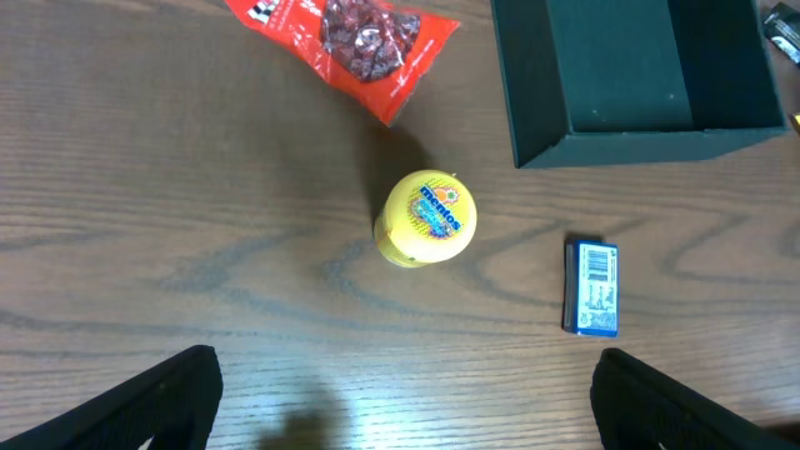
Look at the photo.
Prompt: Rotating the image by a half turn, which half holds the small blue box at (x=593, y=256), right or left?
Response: left

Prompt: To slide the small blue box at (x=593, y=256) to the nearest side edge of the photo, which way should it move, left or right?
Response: right

